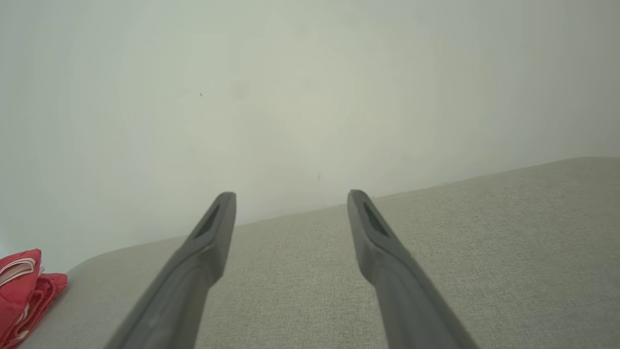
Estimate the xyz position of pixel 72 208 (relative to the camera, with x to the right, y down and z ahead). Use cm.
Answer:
(-68.2, 9.7, 77.0)

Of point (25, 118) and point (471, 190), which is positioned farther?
point (25, 118)

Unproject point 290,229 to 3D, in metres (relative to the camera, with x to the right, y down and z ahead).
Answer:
(-0.031, 0.087, 0.444)

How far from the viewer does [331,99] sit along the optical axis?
1.813ft

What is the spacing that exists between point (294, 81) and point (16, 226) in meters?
1.03

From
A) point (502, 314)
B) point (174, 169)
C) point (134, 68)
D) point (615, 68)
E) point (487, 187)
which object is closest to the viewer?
point (502, 314)

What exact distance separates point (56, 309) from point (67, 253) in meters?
0.56

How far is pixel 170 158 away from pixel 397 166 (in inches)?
20.28

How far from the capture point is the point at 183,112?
0.61m

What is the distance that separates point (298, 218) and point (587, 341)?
36.5 centimetres

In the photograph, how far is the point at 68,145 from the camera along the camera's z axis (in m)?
0.69

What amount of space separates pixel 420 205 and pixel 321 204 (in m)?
0.27

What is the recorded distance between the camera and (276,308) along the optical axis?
287 millimetres

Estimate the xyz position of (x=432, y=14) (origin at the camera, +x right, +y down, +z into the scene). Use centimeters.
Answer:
(20.1, -26.4, 47.8)

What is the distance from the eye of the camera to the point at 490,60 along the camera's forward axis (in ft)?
1.60

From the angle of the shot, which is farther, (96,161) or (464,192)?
(96,161)

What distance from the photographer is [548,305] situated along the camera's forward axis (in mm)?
213

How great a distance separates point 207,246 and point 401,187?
1.818 ft

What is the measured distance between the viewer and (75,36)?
23.16 inches

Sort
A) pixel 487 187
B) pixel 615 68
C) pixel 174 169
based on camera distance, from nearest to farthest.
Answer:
pixel 487 187 < pixel 615 68 < pixel 174 169

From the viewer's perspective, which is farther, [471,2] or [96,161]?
[96,161]

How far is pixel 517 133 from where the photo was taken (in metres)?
0.52

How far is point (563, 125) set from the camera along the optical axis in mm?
501
